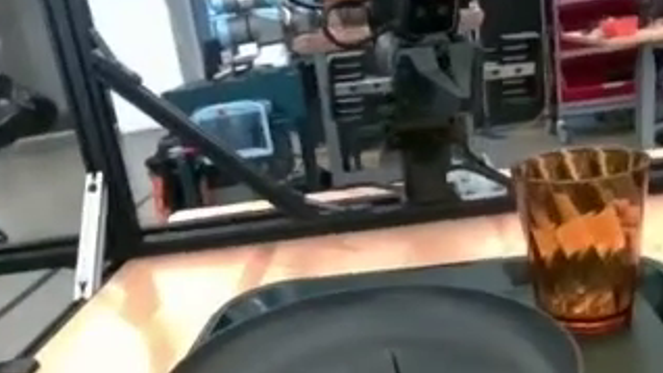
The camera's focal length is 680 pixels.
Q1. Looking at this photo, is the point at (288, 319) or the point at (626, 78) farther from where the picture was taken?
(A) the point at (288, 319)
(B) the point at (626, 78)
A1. (B) the point at (626, 78)

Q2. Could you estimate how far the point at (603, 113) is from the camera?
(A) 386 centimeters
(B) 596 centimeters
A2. (A) 386 centimeters

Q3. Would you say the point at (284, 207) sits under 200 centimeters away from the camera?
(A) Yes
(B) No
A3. (A) Yes

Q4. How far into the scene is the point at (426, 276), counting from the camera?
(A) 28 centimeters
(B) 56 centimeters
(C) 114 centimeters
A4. (B) 56 centimeters

